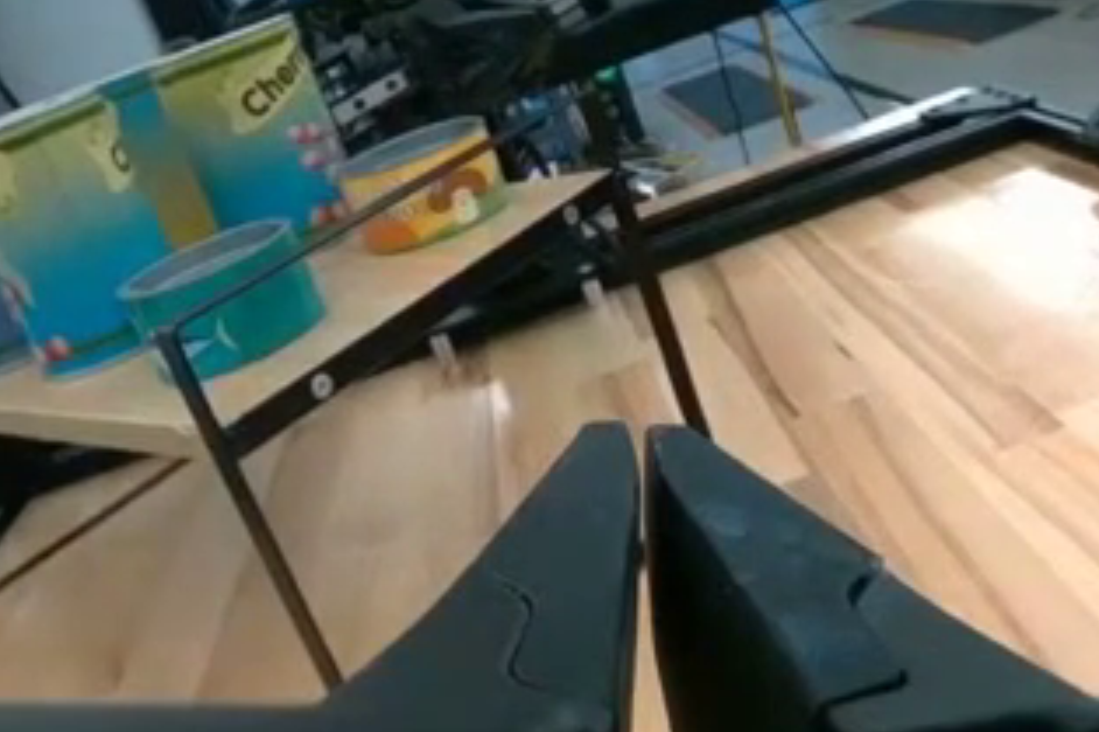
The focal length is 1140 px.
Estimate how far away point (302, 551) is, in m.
0.566
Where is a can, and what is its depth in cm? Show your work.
Pixel: (243, 99)
Edge pixels: (194, 163), (327, 108)
Size in pixels = √((327 − 194)² + (163 − 108)²) = 144 px
Physical size ≈ 6.1 cm
Depth = focal length × physical size ÷ size in pixels = 1140 × 6.1 ÷ 144 = 48.3 cm
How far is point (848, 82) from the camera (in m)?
4.678
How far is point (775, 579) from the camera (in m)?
0.073
